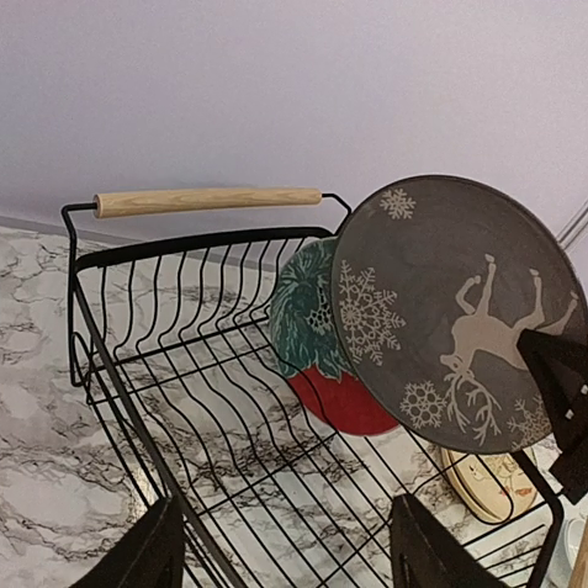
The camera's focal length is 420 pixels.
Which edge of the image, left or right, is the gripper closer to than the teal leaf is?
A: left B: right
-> A
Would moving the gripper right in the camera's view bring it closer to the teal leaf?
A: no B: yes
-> B
